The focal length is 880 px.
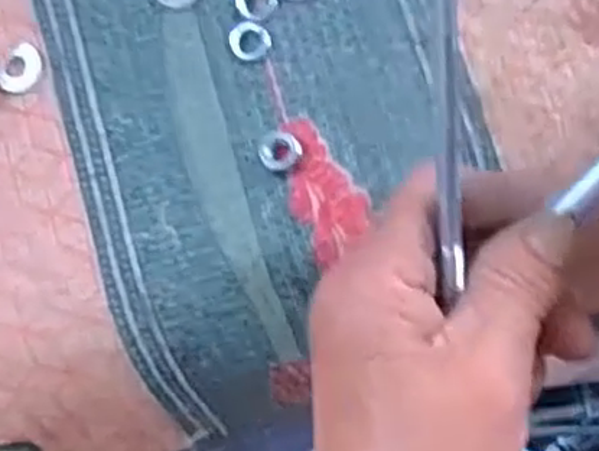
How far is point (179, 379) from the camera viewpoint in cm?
31.3

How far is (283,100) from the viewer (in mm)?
308

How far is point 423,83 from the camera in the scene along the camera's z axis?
0.987ft

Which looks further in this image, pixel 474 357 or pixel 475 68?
pixel 475 68

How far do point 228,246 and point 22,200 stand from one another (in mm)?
79

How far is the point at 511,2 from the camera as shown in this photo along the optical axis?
0.993 feet

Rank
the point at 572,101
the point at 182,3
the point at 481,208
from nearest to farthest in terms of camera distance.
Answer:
the point at 481,208, the point at 572,101, the point at 182,3

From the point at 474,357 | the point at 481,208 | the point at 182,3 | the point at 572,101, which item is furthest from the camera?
the point at 182,3

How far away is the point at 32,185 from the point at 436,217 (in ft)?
0.510

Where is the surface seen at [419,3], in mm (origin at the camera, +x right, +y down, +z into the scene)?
(42, -78, 307)

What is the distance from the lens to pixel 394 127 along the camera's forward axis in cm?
29.9

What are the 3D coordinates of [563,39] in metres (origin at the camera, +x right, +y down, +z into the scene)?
(0.089, -0.063, 0.296)

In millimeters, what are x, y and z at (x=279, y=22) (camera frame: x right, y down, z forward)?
(-7, -72, 312)

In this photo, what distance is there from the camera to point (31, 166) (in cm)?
31.7

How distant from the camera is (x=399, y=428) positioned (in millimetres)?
219

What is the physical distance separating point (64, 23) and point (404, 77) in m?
0.126

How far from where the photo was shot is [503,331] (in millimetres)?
230

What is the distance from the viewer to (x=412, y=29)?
12.01 inches

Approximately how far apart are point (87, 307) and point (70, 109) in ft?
0.236

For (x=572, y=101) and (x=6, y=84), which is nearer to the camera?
(x=572, y=101)

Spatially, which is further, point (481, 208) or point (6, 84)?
point (6, 84)

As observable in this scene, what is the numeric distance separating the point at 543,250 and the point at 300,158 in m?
0.096

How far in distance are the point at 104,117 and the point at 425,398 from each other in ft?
0.527
